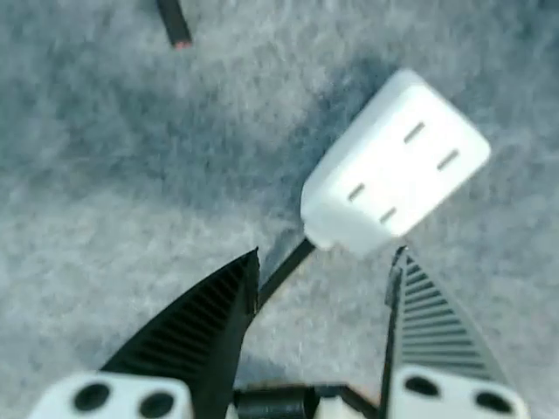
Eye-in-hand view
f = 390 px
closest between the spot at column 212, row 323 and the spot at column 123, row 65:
the spot at column 212, row 323
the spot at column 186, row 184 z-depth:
7 in
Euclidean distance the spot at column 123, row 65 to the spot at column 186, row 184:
2 in
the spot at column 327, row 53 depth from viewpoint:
6 in
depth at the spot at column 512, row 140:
6 in
